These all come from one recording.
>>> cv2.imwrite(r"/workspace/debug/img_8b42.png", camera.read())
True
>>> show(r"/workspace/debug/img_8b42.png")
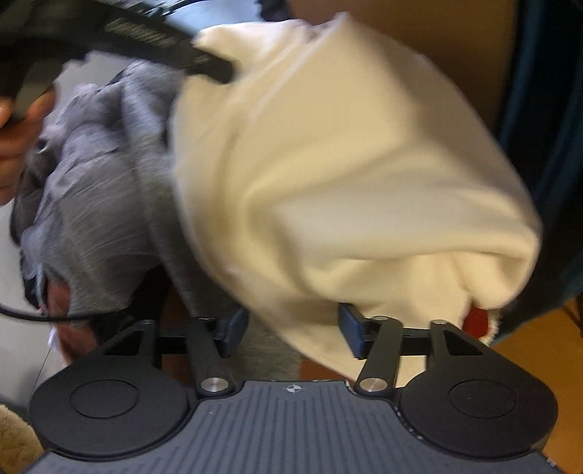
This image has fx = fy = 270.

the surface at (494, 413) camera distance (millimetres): 36
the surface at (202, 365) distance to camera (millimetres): 61
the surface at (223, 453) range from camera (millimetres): 35
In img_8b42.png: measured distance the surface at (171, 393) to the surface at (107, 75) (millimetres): 1462
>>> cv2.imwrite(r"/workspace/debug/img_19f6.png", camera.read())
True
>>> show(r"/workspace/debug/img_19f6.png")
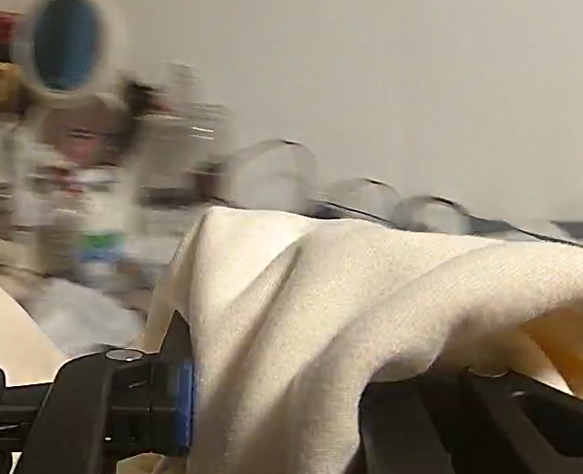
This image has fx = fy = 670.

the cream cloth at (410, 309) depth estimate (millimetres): 86
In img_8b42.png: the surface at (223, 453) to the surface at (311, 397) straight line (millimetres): 23
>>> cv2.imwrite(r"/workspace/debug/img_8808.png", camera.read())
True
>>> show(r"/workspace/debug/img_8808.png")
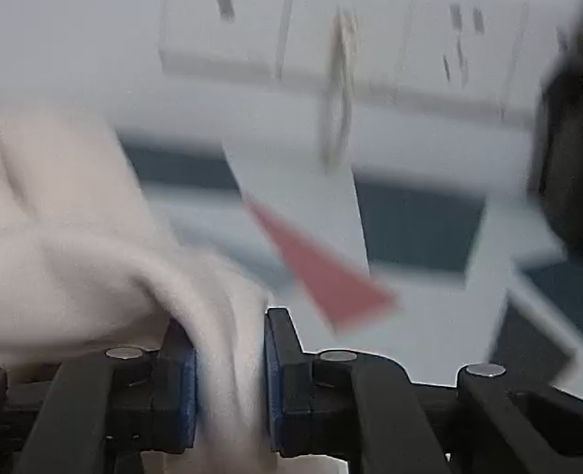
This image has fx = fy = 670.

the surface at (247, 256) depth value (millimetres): 395
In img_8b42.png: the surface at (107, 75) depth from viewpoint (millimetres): 885
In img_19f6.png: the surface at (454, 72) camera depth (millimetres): 1158
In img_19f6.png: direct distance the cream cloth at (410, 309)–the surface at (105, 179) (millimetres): 998
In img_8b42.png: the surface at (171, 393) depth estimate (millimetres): 48
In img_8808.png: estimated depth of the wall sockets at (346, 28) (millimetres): 456
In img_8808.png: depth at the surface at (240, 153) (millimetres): 497
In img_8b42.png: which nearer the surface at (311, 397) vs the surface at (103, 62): surface at (311, 397)
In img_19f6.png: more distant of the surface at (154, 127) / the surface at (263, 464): surface at (154, 127)
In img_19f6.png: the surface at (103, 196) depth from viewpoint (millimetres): 1023
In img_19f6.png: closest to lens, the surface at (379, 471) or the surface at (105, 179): surface at (379, 471)
